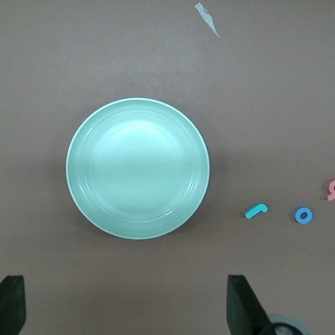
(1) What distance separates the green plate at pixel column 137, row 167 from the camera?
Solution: about 495 mm
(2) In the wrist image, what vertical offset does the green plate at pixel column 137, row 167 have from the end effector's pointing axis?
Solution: up by 13 mm
